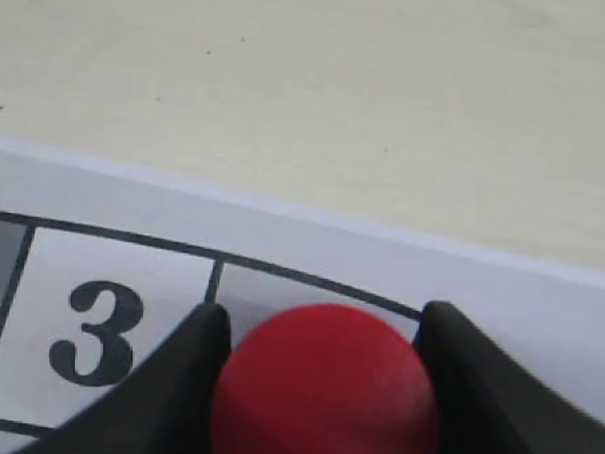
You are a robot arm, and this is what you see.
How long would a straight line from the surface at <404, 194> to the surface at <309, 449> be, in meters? 0.074m
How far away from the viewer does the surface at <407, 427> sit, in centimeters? 10.0cm
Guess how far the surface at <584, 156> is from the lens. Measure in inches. 6.2in
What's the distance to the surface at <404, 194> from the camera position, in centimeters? 15.7cm
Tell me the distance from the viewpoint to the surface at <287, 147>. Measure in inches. 6.3in
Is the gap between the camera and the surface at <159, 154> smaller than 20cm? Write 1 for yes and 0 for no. 1
